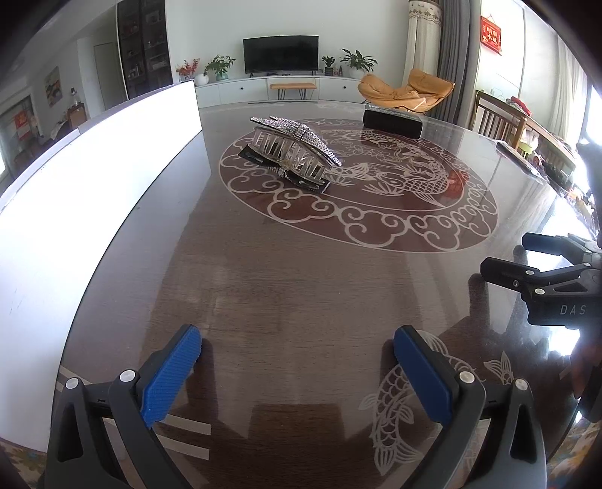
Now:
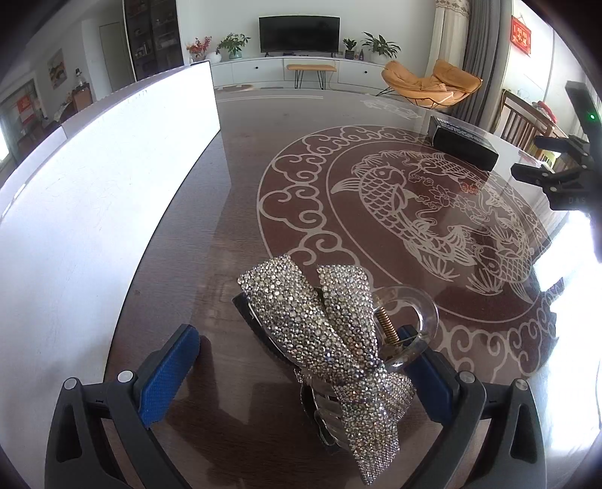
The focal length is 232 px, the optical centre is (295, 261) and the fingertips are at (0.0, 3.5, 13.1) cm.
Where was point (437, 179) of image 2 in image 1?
[356, 142]
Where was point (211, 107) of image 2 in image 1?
[193, 115]
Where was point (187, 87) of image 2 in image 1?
[173, 102]
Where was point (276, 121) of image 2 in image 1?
[244, 122]
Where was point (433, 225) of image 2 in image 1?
[340, 162]
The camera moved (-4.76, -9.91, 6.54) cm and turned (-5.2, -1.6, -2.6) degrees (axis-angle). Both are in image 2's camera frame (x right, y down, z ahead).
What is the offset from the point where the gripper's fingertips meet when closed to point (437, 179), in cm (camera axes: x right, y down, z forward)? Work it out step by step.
Match in image 1: (356, 142)
Lens distortion: too large to triangulate
Depth by eye ≈ 19.8 cm
Right of the camera ≈ 14.7 cm
Down from the camera ≈ -8.5 cm
From the fingertips = (right, down, depth) − fingertips = (14.7, -8.5, 19.8) − (0.0, 3.5, 13.1) = (14.7, -12.0, 6.7) cm
Between the fingers? no
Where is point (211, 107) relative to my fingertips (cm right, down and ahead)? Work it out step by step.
Match in image 1: (193, 115)
Lens distortion: too large to triangulate
Depth by eye ≈ 21.9 cm
Right of the camera ≈ -10.0 cm
Down from the camera ≈ -18.4 cm
From the fingertips = (right, down, depth) − fingertips = (-10.0, -18.4, 21.9) − (0.0, 3.5, 13.1) = (-10.0, -21.9, 8.8) cm
Between the fingers? no
